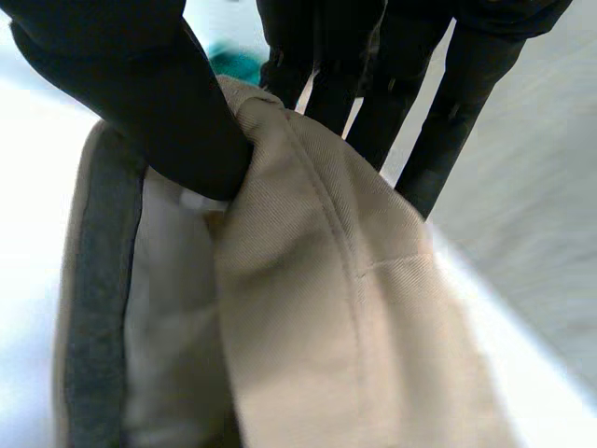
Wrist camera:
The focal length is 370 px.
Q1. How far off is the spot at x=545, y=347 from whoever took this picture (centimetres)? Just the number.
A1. 63.2

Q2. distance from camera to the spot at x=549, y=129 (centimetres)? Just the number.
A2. 64.5

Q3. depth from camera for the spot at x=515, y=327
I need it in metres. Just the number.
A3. 0.661

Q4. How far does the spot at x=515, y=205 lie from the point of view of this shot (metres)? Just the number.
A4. 0.673

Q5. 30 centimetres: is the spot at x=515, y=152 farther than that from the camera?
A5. Yes.

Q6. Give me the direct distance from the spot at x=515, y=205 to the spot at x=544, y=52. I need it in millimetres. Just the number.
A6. 279

